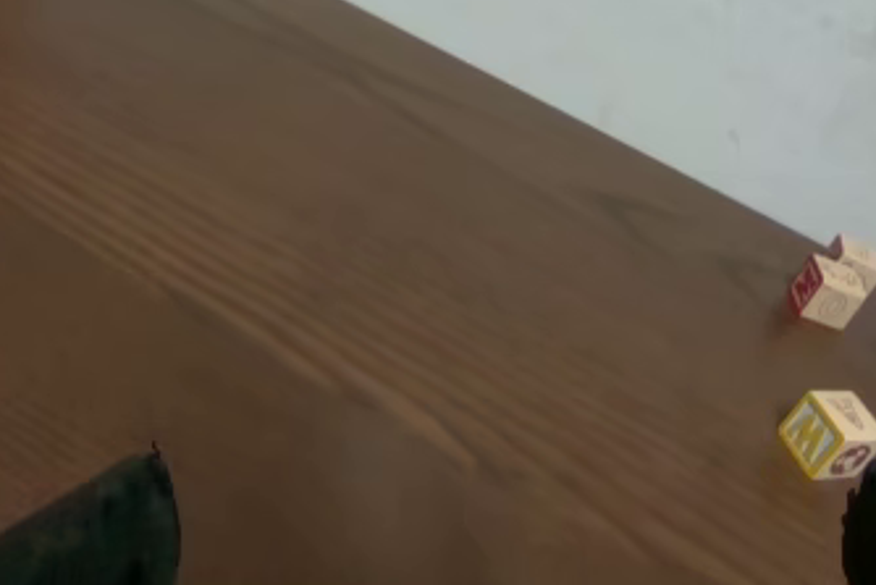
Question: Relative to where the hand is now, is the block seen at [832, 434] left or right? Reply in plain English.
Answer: Pretty sure it's right.

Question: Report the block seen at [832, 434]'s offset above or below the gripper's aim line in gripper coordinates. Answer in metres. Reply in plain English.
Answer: Move 0.197 m down.

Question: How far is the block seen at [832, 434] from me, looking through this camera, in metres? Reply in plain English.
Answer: Around 0.392 m.

